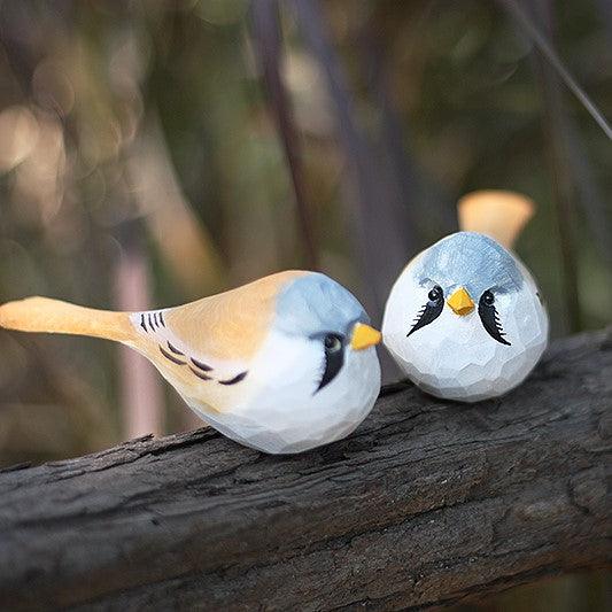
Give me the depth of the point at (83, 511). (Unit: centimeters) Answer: 30.7 centimeters
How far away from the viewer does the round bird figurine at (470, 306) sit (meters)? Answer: 0.353 meters
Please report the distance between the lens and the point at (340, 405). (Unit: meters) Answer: 0.333 meters
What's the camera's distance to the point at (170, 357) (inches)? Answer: 13.6 inches
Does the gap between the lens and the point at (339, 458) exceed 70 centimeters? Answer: no
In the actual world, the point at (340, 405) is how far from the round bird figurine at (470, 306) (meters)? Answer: 0.046 meters
